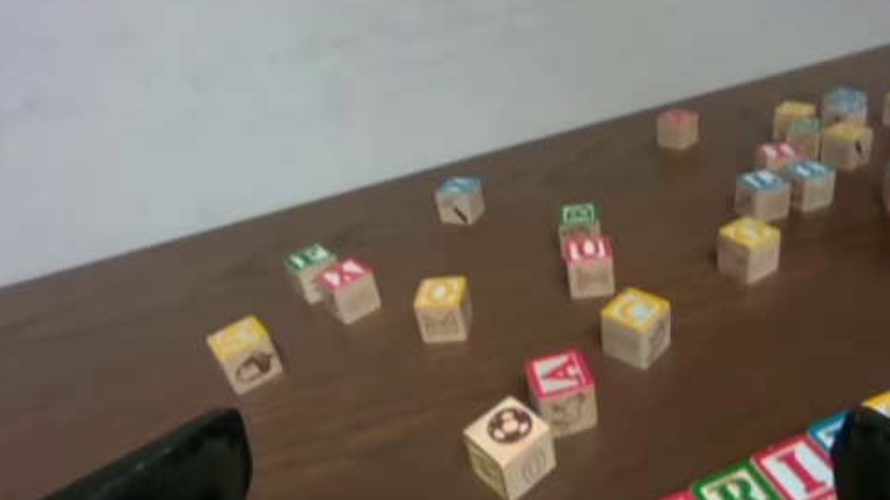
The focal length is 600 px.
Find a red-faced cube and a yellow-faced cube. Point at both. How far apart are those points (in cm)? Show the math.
Red-faced cube: at (793, 462), depth ≈ 24.5 cm
Yellow-faced cube: at (444, 310), depth ≈ 37.1 cm
Difference in the image plane ≈ 17.0 cm
Depth difference = 37.1 - 24.5 = 12.6 cm
Total distance = √(difference in the image plane² + depth difference²) = √(17.0² + 12.6²) = 21.2 cm
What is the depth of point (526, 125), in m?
0.66
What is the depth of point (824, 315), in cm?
36.3
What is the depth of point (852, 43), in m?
0.80
